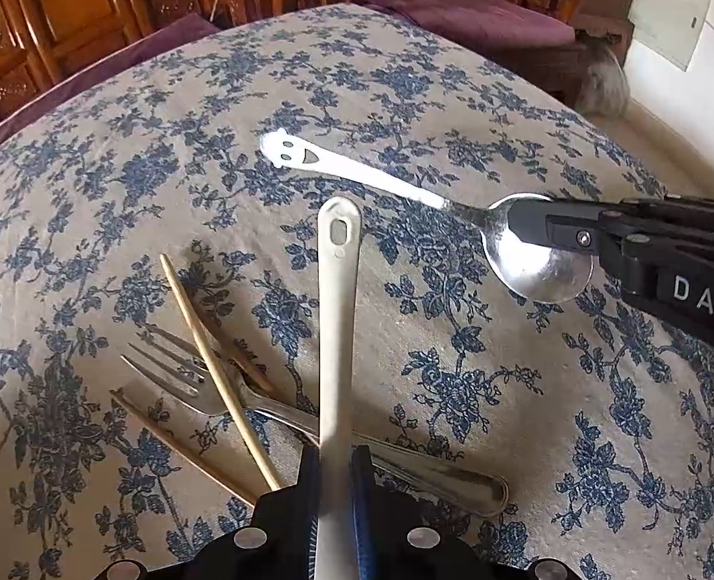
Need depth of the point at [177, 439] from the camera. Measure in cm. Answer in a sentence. Measured from the camera, the point at [177, 439] is 16.0 centimeters away.
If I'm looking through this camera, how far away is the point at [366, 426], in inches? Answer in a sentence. The point at [366, 426] lies at roughly 6.4 inches from the camera.
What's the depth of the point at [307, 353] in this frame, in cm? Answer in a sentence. The distance from the camera to the point at [307, 353] is 18.3 centimeters.
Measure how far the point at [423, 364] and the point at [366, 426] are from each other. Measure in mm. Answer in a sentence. As the crow flies, the point at [423, 364] to the point at [366, 426] is 39 millimeters.
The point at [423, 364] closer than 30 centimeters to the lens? Yes
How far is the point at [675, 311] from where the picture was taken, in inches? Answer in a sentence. The point at [675, 311] lies at roughly 3.2 inches from the camera.
